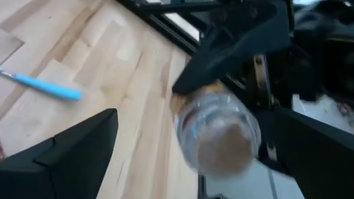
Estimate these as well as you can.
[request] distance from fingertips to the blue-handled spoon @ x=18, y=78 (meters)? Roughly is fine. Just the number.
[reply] 0.30
